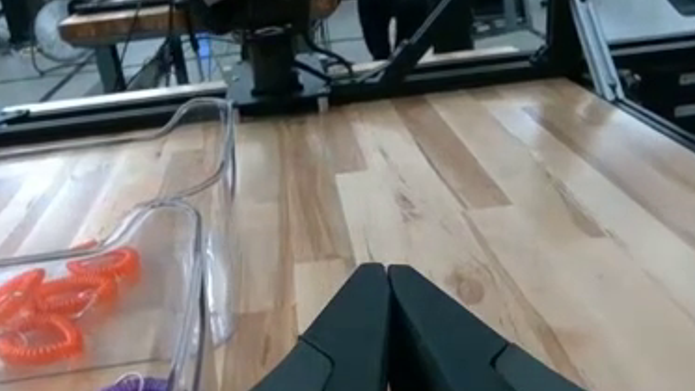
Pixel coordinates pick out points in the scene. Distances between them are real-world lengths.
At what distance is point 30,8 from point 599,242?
3.790 meters

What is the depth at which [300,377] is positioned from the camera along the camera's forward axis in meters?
0.065

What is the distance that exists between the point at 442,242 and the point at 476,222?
0.132 ft

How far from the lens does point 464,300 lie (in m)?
0.381

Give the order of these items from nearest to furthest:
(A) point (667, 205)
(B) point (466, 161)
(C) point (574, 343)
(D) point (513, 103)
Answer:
(C) point (574, 343) → (A) point (667, 205) → (B) point (466, 161) → (D) point (513, 103)

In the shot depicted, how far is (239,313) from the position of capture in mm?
390

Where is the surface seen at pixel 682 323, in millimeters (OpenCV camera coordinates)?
(191, 73, 344)

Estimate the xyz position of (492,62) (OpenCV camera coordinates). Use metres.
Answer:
(0.192, -0.176, 0.798)

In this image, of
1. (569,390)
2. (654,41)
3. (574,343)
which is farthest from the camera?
(654,41)

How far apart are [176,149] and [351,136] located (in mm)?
200

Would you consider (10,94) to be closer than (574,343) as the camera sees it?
No

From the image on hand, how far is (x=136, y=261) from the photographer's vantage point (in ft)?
1.474

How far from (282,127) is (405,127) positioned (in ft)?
0.478

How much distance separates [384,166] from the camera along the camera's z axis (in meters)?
0.578

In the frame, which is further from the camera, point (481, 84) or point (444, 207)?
point (481, 84)

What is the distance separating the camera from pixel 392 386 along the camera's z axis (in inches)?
3.66

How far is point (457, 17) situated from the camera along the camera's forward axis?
74.5cm

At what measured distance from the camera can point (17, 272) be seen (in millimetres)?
458

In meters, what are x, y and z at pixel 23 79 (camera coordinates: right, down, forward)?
(-1.968, -0.707, 3.614)

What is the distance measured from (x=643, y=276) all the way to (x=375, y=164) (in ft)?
0.885

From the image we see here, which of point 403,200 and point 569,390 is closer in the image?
point 569,390

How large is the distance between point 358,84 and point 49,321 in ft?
1.575

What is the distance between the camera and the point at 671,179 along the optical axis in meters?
0.498
